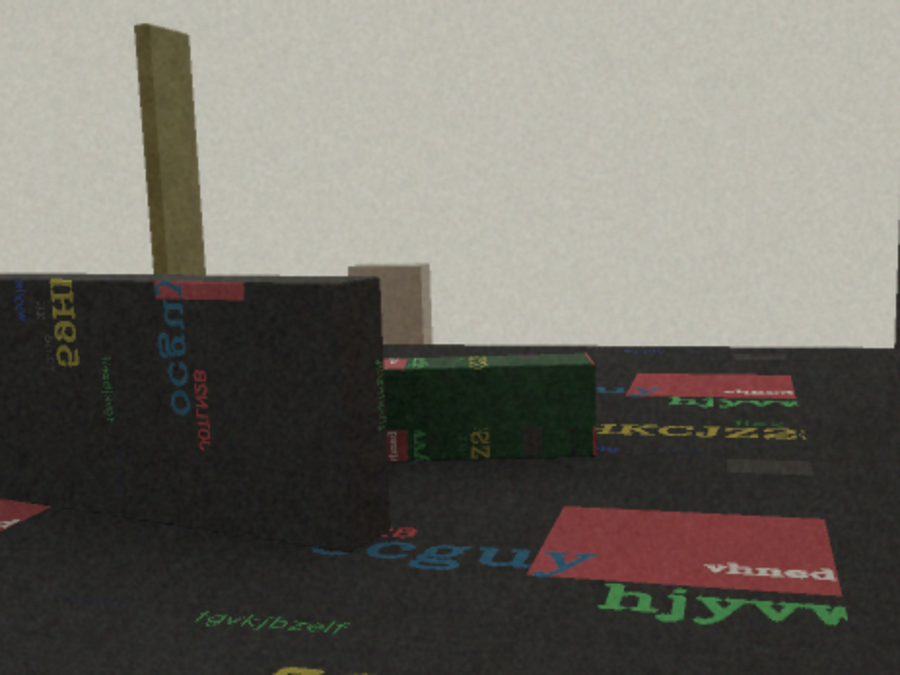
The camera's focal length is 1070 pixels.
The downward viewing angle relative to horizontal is 8°.
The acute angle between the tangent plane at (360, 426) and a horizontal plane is 90°.
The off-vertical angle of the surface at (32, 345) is 0°.
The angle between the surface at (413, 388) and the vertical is 0°.
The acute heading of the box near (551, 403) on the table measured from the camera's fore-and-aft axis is 89°.
